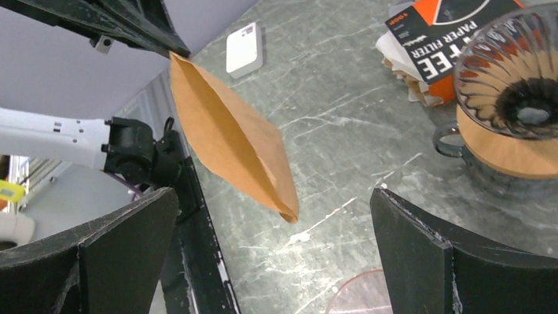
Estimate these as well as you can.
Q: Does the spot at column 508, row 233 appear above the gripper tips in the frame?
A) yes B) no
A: B
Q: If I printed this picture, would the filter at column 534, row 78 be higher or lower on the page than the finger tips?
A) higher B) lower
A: A
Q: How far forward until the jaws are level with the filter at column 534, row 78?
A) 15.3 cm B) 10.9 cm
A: A
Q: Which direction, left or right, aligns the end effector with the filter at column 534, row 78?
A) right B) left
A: A
